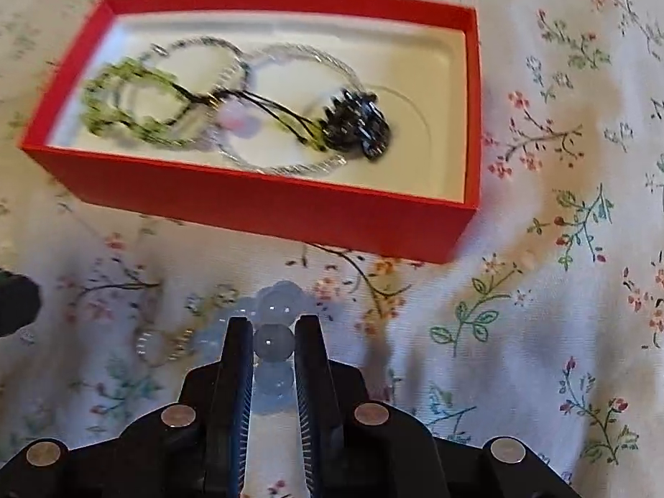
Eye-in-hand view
### What gripper opening do I need for the dark charm at pixel [354, 122]?
A) 4.7 centimetres
B) 2.6 centimetres
B)

### Based on this photo, what's the distance between the red box at pixel [223, 196] and the flowered bedspread at pixel [638, 310]?
A) 38.5 centimetres
B) 80.6 centimetres
C) 8.8 centimetres
D) 18.4 centimetres
D)

